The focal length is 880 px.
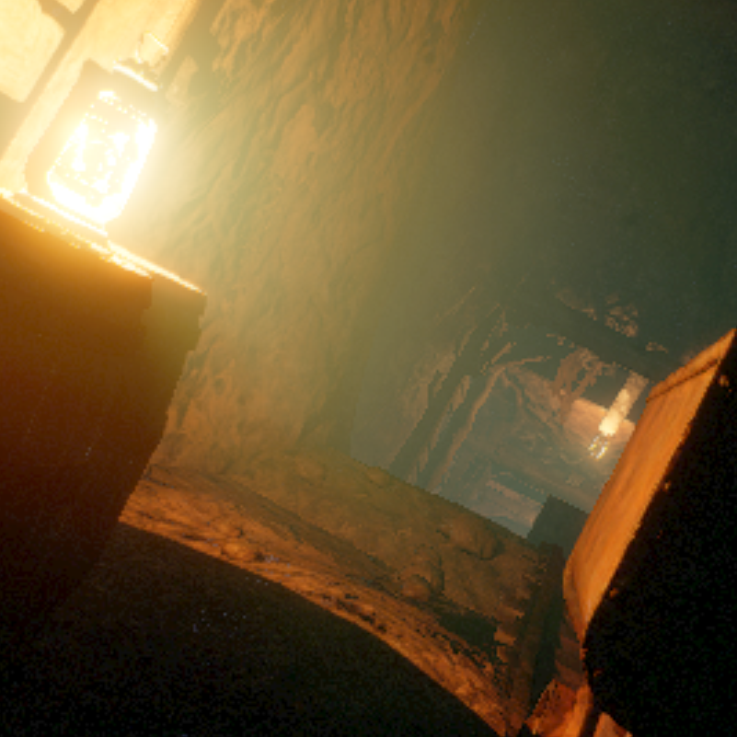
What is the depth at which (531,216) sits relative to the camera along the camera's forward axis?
1050cm

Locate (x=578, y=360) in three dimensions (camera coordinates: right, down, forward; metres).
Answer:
(3.00, -0.09, 12.15)

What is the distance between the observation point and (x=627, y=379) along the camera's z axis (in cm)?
1198

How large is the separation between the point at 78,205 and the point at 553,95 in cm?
757

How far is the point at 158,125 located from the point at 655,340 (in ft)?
31.3

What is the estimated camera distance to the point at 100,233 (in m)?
2.11

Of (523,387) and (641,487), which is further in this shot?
(523,387)

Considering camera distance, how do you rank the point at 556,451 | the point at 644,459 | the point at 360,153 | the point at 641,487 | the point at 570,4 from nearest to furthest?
the point at 641,487
the point at 644,459
the point at 360,153
the point at 570,4
the point at 556,451

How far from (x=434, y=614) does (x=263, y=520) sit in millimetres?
1127

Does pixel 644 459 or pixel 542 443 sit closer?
pixel 644 459

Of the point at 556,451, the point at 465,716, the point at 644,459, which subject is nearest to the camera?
the point at 644,459

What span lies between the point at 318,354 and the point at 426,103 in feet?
6.17

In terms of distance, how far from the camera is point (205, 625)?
3.04 metres

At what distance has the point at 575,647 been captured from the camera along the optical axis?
5.01 meters

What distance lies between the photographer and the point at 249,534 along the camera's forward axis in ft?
15.4

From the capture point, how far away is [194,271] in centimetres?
499

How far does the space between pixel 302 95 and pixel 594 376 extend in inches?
363

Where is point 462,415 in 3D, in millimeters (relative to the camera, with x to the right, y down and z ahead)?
(1524, 761, 13616)

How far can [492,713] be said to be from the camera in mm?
3452

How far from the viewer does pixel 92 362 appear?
55.1 inches

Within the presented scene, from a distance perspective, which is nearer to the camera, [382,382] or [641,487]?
[641,487]

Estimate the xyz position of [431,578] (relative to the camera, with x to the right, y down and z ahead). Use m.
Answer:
(0.41, 1.29, 5.32)

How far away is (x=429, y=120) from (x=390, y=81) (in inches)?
34.2
